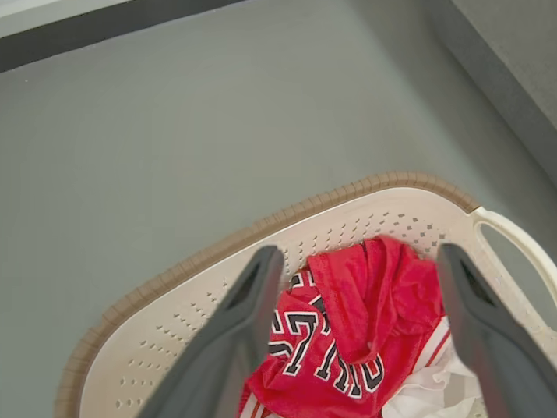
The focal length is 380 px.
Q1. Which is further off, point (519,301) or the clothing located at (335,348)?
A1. The more distant is the clothing located at (335,348).

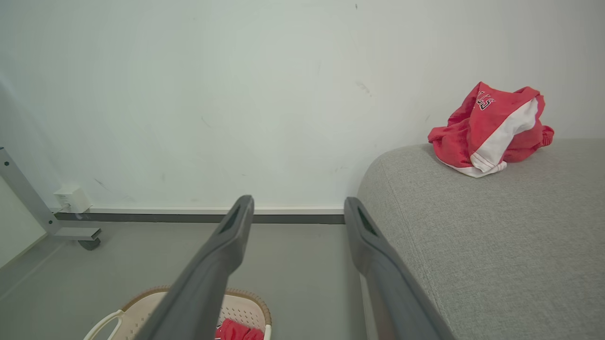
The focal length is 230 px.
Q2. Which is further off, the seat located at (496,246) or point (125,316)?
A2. The more distant is point (125,316).

